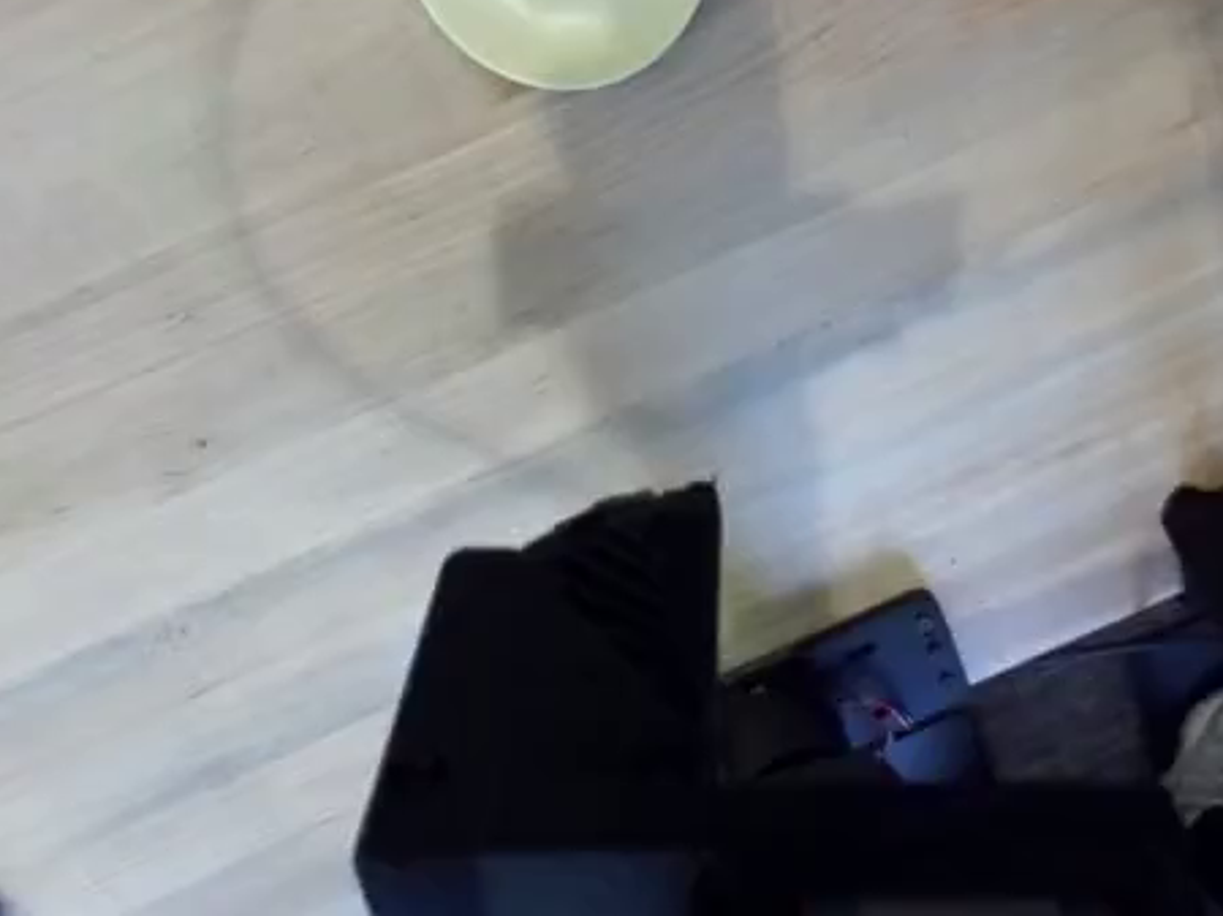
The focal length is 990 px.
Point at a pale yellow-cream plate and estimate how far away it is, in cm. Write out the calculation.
Position in the image: (561, 1)
Opposite edges: (428, 14), (694, 14)
Span in the image = 694 - 428 = 266 px
Physical span ≈ 10.0 cm
Distance = focal length * physical span / span in the image = 990 * 10.0 / 266 = 37.2 cm
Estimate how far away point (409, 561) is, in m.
0.454
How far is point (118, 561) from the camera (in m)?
0.433
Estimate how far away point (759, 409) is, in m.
0.453
